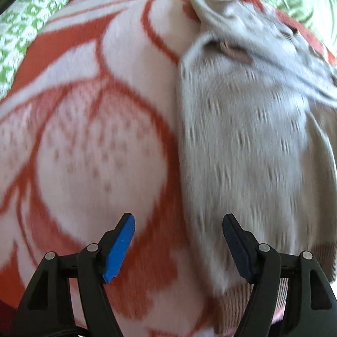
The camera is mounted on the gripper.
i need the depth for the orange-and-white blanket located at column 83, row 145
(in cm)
about 14.4 centimetres
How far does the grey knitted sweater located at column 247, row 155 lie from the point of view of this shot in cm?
about 12.5 centimetres
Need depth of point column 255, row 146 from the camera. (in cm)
about 12.5 centimetres
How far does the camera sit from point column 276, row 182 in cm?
about 11.9 centimetres
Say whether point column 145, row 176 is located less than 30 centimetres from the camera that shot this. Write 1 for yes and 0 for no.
1
